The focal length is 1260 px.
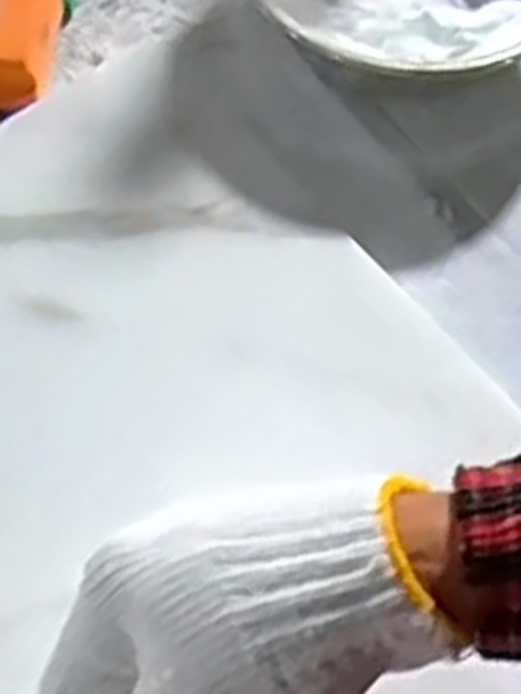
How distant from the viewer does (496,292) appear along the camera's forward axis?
1.557 ft

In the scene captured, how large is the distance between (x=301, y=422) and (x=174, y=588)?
0.400ft

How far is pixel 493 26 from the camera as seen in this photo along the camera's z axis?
1.657ft

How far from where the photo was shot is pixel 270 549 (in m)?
0.321

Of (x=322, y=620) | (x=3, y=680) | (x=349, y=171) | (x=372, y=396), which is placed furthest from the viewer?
(x=349, y=171)

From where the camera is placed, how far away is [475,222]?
49.3 cm

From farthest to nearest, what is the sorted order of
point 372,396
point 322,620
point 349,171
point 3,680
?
point 349,171 > point 372,396 > point 3,680 > point 322,620

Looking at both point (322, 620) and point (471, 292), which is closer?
point (322, 620)

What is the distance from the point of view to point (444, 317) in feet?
1.526

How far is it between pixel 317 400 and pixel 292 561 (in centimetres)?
13.2

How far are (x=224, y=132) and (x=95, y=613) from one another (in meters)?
0.221

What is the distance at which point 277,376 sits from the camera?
0.448 metres

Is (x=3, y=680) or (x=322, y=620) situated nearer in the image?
(x=322, y=620)

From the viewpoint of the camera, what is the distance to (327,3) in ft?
1.681

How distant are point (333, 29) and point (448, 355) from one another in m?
0.146

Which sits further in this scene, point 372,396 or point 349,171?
point 349,171

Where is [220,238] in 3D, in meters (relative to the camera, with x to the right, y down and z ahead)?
(-0.015, -0.041, 0.476)

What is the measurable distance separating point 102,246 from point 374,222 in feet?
0.340

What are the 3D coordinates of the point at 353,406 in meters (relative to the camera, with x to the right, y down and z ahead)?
(0.033, 0.021, 0.444)

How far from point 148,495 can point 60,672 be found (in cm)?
7.8

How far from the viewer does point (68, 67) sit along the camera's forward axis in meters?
0.537

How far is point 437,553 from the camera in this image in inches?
12.24

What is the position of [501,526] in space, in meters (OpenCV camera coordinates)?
(0.058, 0.043, 0.305)
